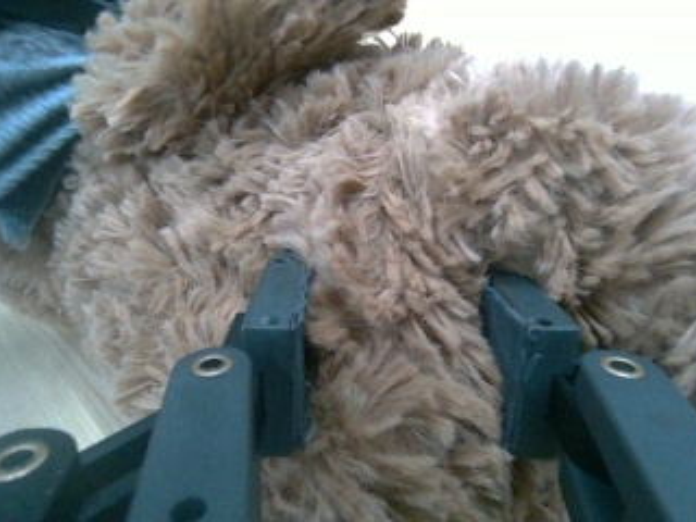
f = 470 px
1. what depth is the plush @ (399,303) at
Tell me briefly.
Along the camera's viewing axis, the plush @ (399,303) is 85 mm out.
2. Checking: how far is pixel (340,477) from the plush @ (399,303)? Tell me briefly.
A straight line from pixel (340,477) to the plush @ (399,303) would be 32 mm long.
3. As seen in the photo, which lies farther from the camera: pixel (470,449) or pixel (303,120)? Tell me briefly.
Of pixel (470,449) and pixel (303,120), the more distant from the viewpoint is pixel (303,120).
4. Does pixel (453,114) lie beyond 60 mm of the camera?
Yes
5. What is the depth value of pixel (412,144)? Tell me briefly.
Pixel (412,144) lies at roughly 92 mm from the camera.
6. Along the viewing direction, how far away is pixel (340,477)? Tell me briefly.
Seen from the camera, pixel (340,477) lies at a depth of 82 mm.
